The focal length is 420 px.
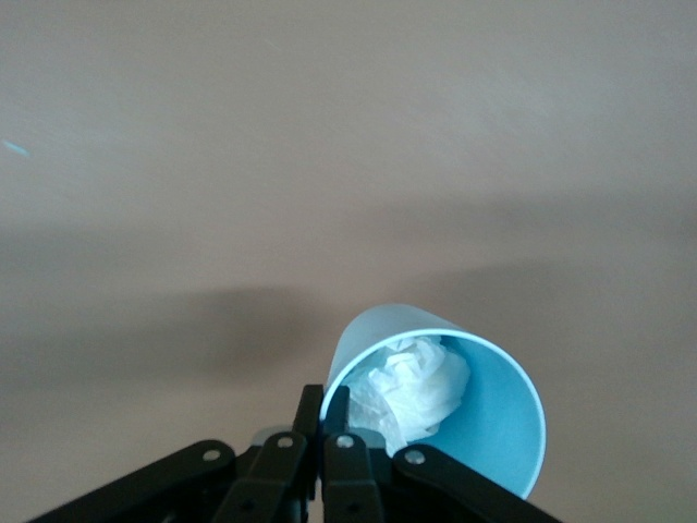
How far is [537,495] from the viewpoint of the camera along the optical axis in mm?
401

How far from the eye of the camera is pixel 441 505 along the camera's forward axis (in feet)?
0.317

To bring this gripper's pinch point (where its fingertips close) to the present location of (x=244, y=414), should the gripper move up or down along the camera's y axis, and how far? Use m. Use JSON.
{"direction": "down", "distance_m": 0.057}

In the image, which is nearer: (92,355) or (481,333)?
(92,355)

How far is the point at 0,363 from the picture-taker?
0.301 meters

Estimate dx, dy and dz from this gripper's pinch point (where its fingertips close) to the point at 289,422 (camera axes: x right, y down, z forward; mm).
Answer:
(-41, 66, 181)

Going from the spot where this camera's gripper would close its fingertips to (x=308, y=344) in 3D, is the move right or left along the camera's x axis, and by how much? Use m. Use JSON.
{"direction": "left", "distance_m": 0.024}

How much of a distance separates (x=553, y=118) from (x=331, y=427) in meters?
0.303

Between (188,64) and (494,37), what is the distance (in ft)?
0.714

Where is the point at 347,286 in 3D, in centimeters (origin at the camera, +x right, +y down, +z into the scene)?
(-0.3, 1.5, 32.9)

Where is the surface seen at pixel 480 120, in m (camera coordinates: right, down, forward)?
(0.097, -0.110, 0.318)

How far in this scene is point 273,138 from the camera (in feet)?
0.977

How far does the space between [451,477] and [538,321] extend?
0.292 meters

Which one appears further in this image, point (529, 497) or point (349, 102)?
point (529, 497)

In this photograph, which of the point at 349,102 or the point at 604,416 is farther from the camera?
the point at 604,416

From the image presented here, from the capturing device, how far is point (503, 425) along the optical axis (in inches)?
6.63

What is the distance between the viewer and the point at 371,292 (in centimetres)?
33.3

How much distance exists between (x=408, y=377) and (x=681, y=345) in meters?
0.351

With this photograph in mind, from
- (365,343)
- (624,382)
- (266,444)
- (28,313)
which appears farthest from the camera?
(624,382)

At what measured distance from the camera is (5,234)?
0.284 metres

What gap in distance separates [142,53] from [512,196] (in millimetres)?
284

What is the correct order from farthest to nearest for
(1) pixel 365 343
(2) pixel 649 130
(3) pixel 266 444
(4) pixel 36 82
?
(2) pixel 649 130, (4) pixel 36 82, (1) pixel 365 343, (3) pixel 266 444

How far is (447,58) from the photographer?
0.998ft

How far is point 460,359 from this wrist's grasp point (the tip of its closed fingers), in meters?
0.070

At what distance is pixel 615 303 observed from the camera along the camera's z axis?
0.370 m

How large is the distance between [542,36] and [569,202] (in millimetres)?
128

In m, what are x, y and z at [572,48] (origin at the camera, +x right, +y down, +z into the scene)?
(0.167, -0.165, 0.317)
